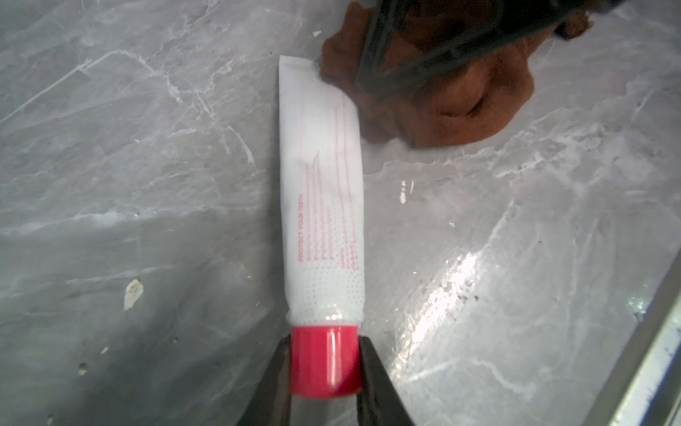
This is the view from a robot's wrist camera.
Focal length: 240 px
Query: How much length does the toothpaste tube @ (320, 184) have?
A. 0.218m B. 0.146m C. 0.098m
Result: B. 0.146m
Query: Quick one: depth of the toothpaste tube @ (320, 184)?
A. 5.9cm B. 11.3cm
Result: B. 11.3cm
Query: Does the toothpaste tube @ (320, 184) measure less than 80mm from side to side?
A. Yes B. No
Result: A. Yes
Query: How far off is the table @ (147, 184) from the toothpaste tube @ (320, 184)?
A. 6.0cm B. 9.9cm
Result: B. 9.9cm
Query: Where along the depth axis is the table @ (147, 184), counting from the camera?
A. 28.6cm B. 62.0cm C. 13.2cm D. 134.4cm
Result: C. 13.2cm
